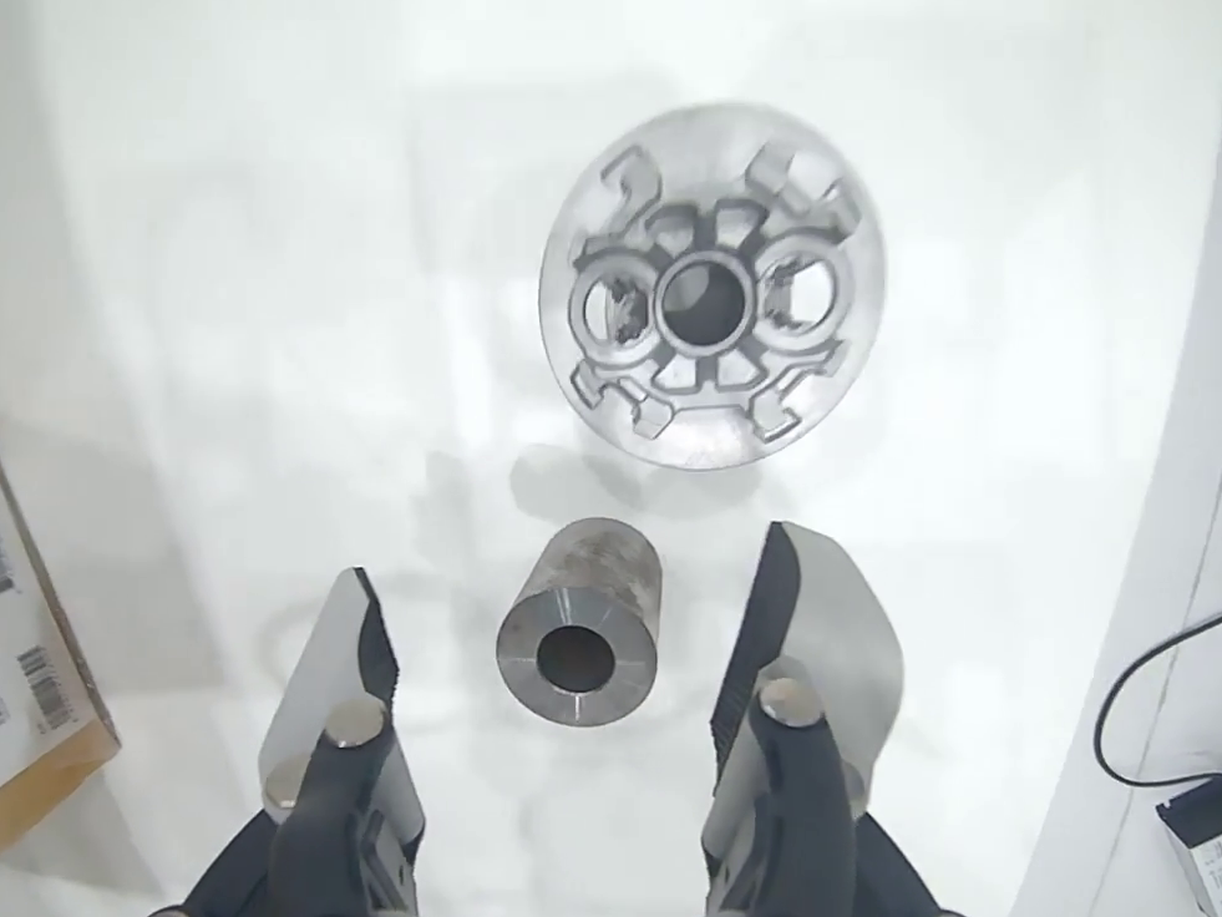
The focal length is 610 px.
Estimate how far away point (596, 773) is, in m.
0.22
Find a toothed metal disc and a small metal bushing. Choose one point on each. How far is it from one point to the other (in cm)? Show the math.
Toothed metal disc: pixel (713, 257), depth ~ 9.6 cm
Small metal bushing: pixel (574, 646), depth ~ 14.7 cm
Difference in the image plane ~ 7.6 cm
Depth difference = 14.7 - 9.6 = 5.1 cm
Distance = sqrt(difference in the image plane**2 + depth difference**2) = sqrt(7.6**2 + 5.1**2) = 9.2 cm
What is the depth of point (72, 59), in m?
0.15
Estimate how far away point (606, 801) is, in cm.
22.2
